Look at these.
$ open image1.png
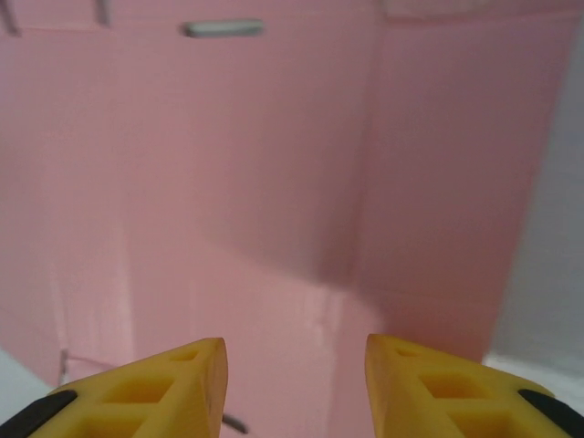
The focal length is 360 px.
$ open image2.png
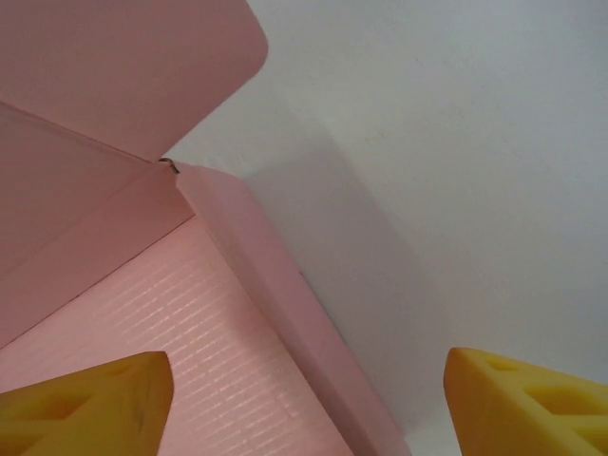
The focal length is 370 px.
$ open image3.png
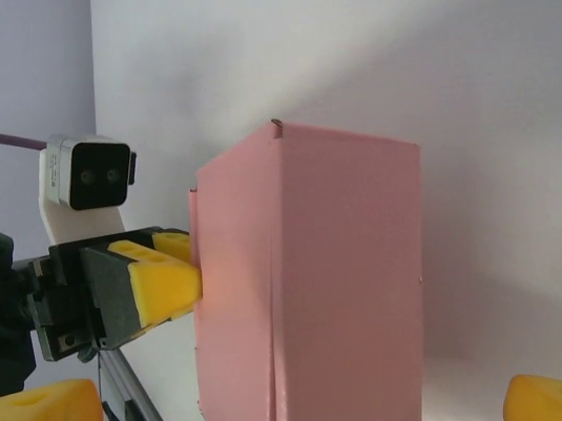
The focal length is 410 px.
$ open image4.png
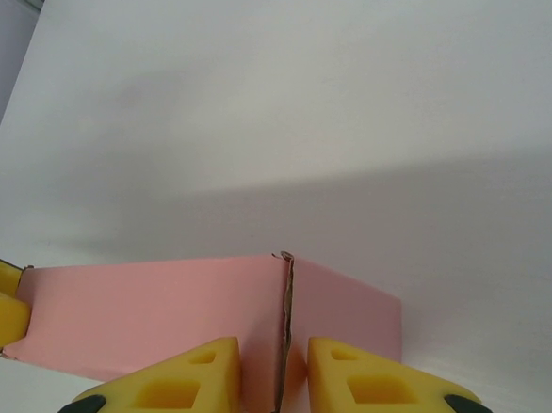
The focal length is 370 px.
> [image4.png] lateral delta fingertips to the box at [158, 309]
left: 3.7cm
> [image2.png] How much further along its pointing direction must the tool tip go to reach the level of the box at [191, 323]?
3.1cm
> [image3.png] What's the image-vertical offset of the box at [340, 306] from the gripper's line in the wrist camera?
up: 1.8cm
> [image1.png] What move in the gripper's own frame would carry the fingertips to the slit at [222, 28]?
left: 2.2cm, up: 7.7cm and forward: 4.8cm
